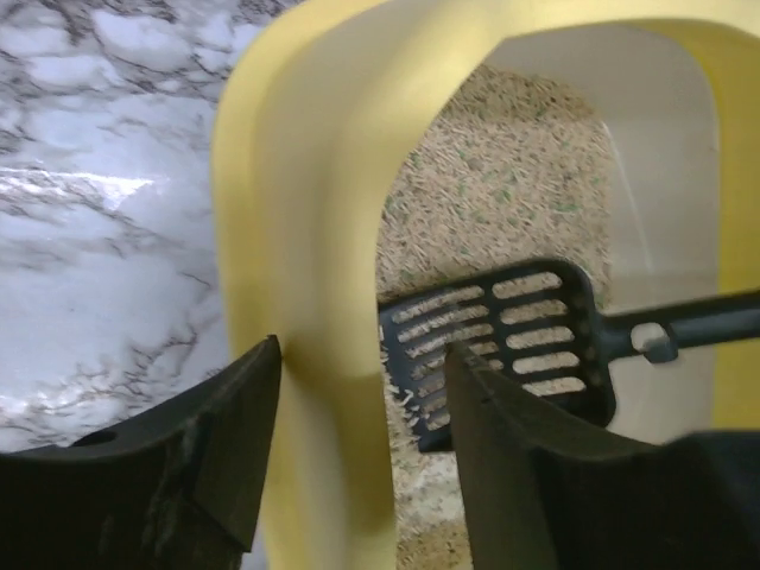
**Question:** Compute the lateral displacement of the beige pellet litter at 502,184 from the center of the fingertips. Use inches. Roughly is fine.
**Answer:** 3 in right.

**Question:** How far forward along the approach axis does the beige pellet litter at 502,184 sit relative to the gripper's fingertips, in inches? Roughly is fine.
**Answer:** 6 in.

